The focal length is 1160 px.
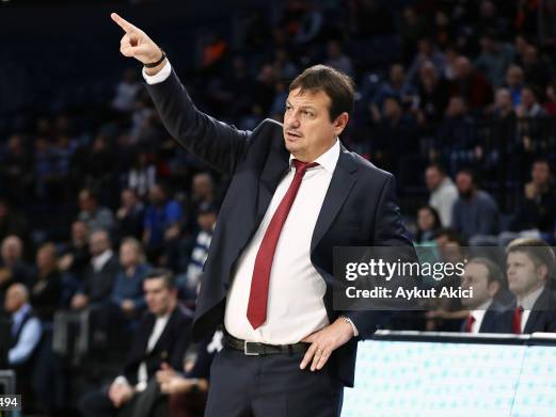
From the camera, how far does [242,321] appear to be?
12.1 feet

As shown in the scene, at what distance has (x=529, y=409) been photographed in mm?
4859

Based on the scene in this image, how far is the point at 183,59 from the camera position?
21.0 m

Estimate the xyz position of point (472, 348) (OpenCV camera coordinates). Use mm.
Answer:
(882, 635, 5288)

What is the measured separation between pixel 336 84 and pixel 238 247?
61 cm

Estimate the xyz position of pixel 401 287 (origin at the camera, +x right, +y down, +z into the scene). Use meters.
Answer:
(0.40, 0.25, 3.74)

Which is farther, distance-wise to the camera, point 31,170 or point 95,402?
point 31,170

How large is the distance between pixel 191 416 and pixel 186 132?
434 cm

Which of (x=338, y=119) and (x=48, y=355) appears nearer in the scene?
(x=338, y=119)

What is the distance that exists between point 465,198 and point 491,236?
45cm

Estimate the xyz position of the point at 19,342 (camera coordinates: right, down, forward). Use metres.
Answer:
(-2.37, 1.23, 10.66)

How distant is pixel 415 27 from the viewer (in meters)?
14.5

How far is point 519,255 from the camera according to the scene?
223 inches

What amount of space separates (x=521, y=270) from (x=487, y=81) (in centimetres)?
692

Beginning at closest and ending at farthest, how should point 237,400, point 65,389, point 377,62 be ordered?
point 237,400, point 65,389, point 377,62

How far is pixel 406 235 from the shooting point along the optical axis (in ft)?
12.4

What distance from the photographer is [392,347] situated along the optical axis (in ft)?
18.2

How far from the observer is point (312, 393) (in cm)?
365

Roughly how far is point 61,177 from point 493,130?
7422 mm

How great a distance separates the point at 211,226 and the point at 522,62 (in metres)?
3.74

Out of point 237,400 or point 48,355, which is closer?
point 237,400

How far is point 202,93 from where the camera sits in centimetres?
1743

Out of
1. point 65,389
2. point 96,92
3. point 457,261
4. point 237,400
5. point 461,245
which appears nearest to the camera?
point 237,400
